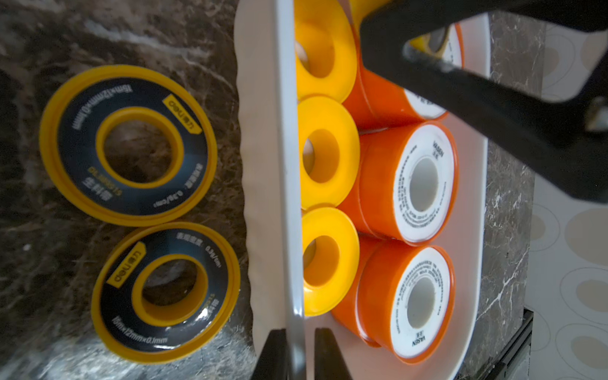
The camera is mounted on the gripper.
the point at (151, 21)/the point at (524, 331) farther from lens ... point at (524, 331)
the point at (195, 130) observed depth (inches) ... 4.3
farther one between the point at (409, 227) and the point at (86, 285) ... point at (409, 227)
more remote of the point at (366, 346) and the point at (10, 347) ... point at (366, 346)
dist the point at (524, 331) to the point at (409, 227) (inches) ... 24.7
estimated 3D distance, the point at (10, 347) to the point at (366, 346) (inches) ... 6.9
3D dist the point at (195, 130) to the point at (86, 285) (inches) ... 2.9
